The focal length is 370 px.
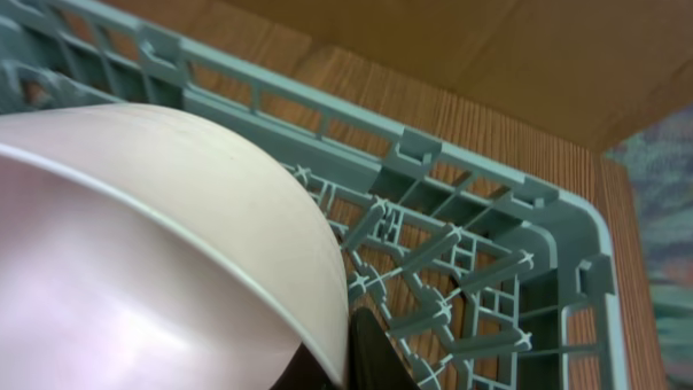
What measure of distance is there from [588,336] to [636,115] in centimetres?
29.2

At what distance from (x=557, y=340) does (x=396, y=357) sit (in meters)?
0.249

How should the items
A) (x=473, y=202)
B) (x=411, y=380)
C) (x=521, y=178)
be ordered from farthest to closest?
(x=473, y=202) > (x=521, y=178) > (x=411, y=380)

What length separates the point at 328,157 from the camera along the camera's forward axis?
289 millimetres

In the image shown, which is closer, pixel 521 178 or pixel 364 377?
pixel 364 377

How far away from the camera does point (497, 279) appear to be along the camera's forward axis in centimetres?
27.6

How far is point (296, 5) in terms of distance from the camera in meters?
0.401

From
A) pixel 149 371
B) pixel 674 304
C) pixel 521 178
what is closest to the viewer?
pixel 149 371

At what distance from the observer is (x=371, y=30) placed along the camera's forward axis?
1.324ft

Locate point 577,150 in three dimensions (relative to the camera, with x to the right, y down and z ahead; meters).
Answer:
(0.286, -0.055, 0.458)

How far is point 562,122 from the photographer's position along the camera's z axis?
1.443 ft

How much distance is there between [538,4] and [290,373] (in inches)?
15.40

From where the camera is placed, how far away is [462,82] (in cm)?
42.9

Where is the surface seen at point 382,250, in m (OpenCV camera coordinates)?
(0.030, 0.046, 0.312)

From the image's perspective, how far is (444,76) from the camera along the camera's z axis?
0.429 m

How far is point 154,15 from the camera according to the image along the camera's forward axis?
38.2cm

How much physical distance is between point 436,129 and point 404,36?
0.347ft

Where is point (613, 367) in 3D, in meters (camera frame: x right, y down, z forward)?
(0.158, 0.102, 0.219)

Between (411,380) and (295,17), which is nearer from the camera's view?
(411,380)

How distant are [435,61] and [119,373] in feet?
1.309

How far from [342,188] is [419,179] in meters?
0.066

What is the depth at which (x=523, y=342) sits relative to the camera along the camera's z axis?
21.4cm

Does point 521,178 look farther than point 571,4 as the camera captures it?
No
